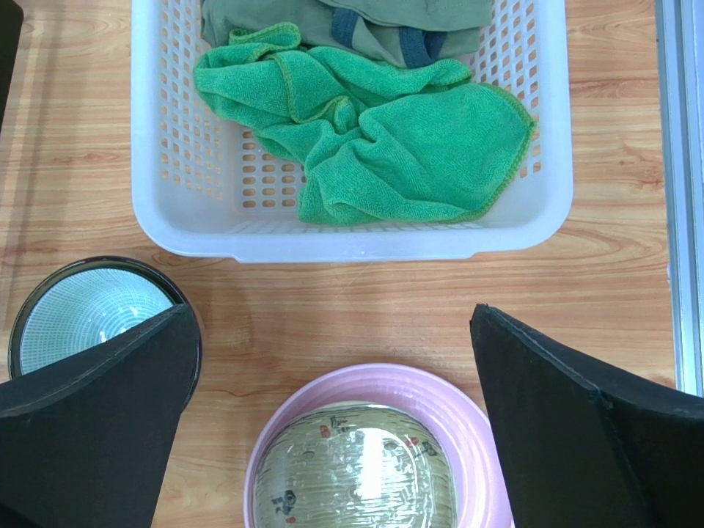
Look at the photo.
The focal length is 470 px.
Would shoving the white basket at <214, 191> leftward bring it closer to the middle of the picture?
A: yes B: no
B
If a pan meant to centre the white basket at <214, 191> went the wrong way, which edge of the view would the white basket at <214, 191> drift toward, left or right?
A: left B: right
A
